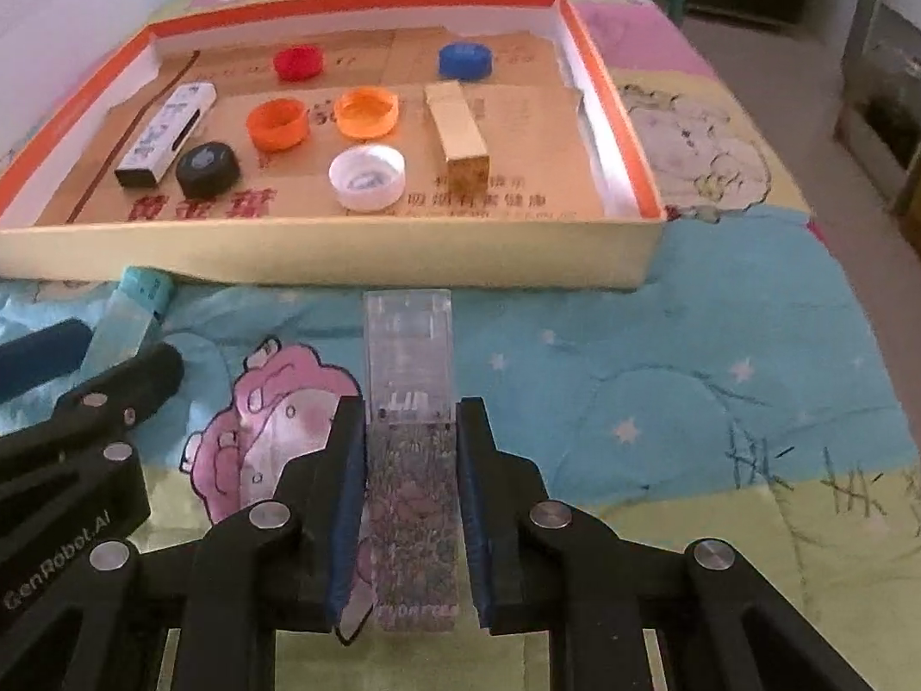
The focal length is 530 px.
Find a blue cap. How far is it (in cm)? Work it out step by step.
Pixel: (460, 59)
Edge pixels: (439, 61), (492, 61)
Span in the image = 492 − 439 = 53 px
Physical span ≈ 2.9 cm
Distance from the camera = focal length × physical span ÷ span in the image = 530 × 2.9 ÷ 53 = 29.0 cm
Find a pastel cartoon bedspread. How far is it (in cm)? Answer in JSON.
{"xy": [724, 398], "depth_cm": 14.6}
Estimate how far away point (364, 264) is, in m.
0.178
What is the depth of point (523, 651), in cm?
10.5
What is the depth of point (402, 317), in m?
0.123
